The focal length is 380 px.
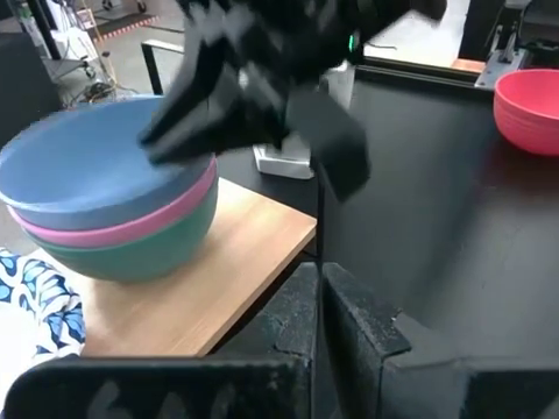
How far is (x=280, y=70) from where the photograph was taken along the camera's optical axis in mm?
204

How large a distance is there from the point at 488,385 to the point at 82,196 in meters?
0.337

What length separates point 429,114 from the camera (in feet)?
1.986

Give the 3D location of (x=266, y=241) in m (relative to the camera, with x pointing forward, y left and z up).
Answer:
(0.334, 0.012, -0.028)

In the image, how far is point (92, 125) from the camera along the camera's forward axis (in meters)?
0.322

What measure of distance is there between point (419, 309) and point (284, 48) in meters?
0.246

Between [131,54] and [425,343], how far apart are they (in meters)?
3.992

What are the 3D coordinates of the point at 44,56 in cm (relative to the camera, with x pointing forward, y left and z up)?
(308.9, 191.4, 124.9)

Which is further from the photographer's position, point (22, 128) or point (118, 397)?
point (22, 128)

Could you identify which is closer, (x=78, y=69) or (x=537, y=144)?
(x=537, y=144)

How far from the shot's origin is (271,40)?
202 mm

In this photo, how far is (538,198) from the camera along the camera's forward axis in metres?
0.436

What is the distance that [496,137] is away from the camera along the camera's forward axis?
0.542m

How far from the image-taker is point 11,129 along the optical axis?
83.94 inches

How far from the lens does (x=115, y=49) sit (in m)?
3.591

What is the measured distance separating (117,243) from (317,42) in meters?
0.175

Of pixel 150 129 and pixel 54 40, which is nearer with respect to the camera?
pixel 150 129
